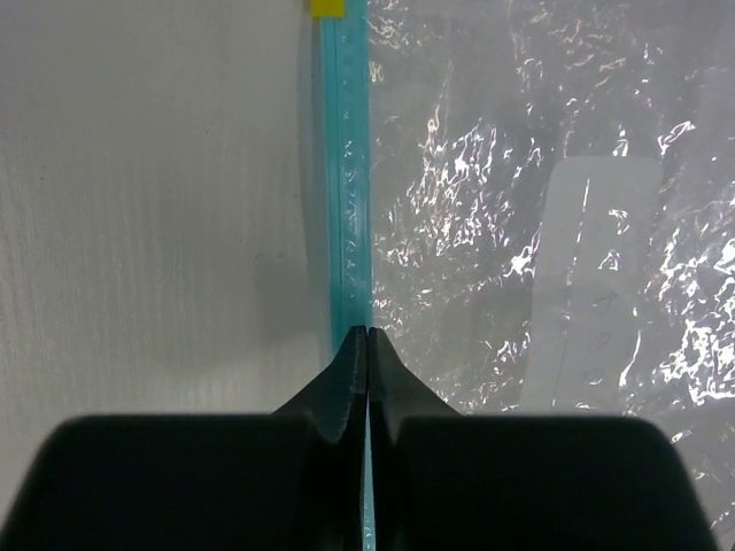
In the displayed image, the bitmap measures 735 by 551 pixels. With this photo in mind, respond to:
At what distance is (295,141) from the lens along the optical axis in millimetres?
133

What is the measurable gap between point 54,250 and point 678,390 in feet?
0.803

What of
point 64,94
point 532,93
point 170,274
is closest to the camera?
point 64,94

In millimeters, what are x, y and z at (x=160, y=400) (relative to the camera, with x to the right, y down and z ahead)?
(-68, 38, 142)

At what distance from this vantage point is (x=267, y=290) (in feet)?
0.476

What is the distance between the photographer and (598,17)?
154 millimetres

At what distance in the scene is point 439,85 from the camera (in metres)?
0.142

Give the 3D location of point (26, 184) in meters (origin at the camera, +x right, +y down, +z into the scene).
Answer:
(-0.086, -0.024, 0.111)

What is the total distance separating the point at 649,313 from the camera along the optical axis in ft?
0.612

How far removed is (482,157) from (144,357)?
0.127 metres

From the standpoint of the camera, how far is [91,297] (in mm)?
125

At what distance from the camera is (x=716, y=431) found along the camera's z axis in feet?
0.701

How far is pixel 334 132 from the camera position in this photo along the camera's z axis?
0.136 m

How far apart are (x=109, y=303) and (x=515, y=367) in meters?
0.147

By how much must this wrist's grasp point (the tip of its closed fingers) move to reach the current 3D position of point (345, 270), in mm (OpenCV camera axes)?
(-7, -23, 2)

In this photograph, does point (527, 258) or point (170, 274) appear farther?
point (527, 258)

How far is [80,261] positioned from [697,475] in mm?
280

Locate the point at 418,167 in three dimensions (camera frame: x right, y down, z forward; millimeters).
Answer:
(15, -37, 148)

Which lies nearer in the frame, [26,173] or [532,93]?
[26,173]

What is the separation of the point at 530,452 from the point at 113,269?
0.412ft

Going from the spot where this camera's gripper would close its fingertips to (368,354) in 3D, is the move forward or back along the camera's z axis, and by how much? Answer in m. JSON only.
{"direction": "back", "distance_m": 0.031}

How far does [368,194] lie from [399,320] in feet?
0.156

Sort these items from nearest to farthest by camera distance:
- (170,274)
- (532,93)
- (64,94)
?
(64,94) < (170,274) < (532,93)

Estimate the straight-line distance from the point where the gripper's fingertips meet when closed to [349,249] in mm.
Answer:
30

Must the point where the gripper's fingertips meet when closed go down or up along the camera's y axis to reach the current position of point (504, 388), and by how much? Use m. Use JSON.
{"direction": "down", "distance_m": 0.025}

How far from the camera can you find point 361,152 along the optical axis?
14.0 centimetres
